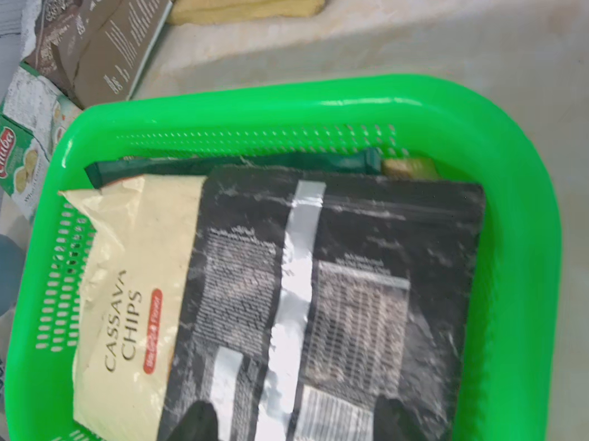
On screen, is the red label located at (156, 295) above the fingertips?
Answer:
yes
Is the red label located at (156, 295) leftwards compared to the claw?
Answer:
yes
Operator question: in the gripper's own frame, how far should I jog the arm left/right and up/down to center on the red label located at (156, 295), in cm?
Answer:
9.4 centimetres left, 7.9 centimetres down
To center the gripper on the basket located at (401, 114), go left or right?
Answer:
right
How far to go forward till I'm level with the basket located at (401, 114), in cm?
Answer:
roughly 10.1 centimetres
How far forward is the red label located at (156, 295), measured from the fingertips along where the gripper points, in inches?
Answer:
roughly 5.1 inches
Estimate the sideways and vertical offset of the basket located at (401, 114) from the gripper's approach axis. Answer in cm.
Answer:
4.6 centimetres right, 4.3 centimetres up
